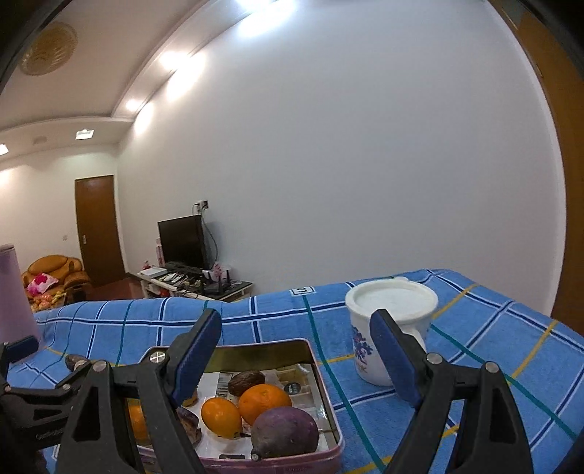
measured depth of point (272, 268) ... 151.1 cm
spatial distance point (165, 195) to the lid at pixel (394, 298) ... 254.7 cm
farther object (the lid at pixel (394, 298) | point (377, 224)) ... Point (377, 224)
